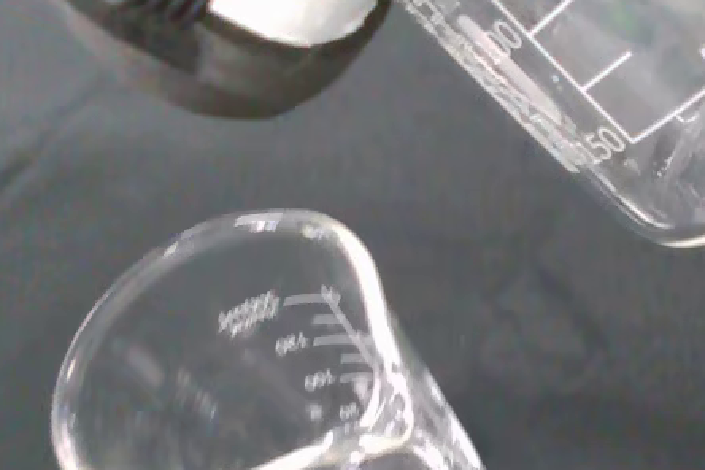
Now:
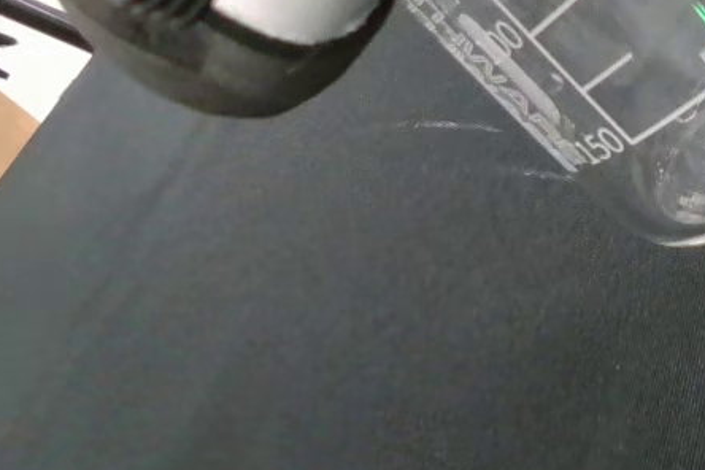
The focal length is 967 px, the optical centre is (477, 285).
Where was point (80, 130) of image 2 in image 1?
out of view
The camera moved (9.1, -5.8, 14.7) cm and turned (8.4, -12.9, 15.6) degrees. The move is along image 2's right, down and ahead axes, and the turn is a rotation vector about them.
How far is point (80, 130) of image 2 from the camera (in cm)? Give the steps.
Match in image 1: out of view, so can't triangulate
Depth by eye ~ 55.3 cm
